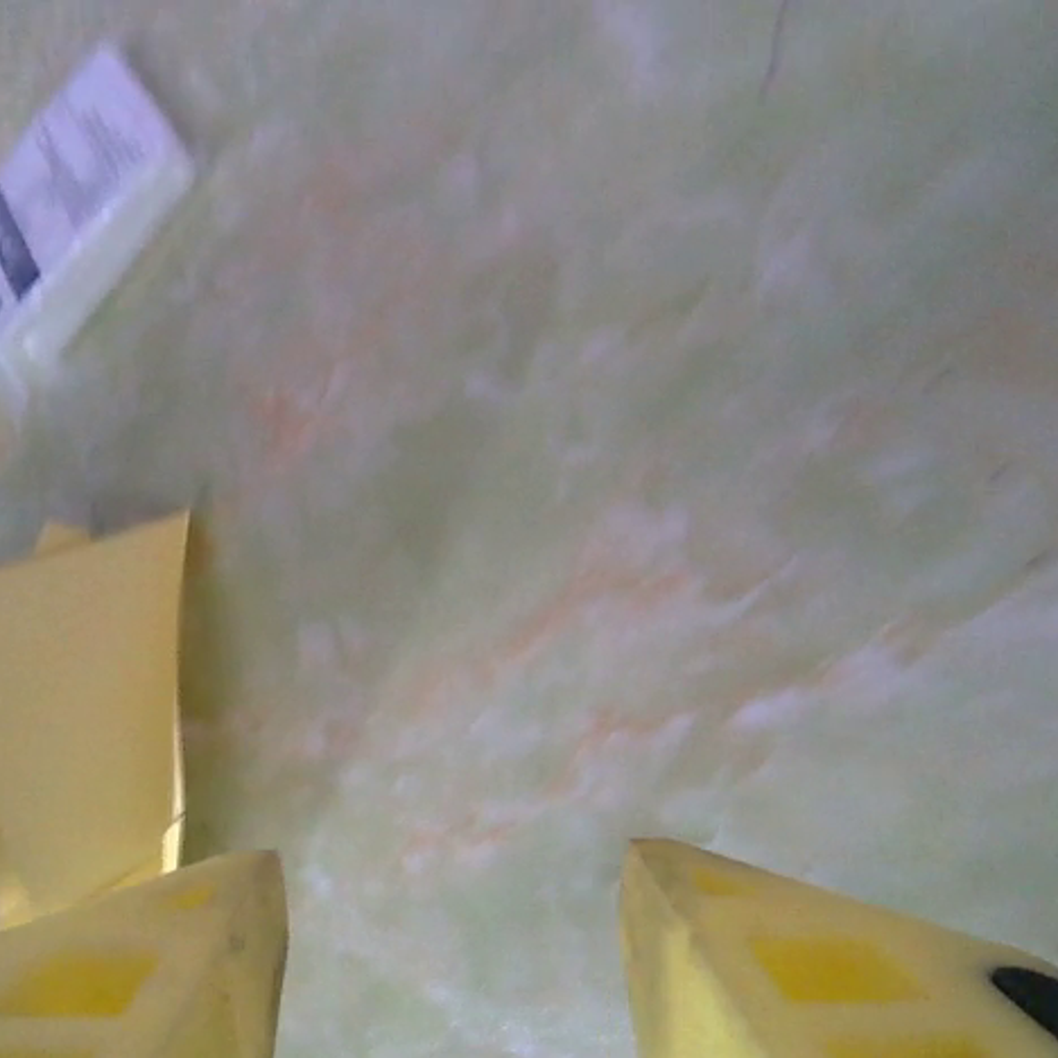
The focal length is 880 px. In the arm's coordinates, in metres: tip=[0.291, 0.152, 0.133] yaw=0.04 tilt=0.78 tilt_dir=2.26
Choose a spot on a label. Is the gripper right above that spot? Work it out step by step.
Label: pixel (100, 134)
Where the gripper would land: (732, 775)
Offset right in the picture ≈ -0.189 m
Offset up in the picture ≈ 0.211 m
Picture right, in the arm's axes = (cos(yaw), sin(yaw)) = (cos(0.04), sin(0.04)) = (0.999, 0.040)
Picture up, in the arm's axes = (-sin(yaw), cos(yaw)) = (-0.040, 0.999)
Move = offset right × picture right + offset up × picture up = -0.189 × (0.999, 0.040) + 0.211 × (-0.040, 0.999) = (-0.197, 0.203) m
New position = tip + move = (0.291, 0.152) + (-0.197, 0.203) = (0.094, 0.355) m
Distance to move = √((-0.197)² + 0.203²) = 0.283 m
Lined up (within 0.02 m)? 0.283 ≥ 0.02, so no
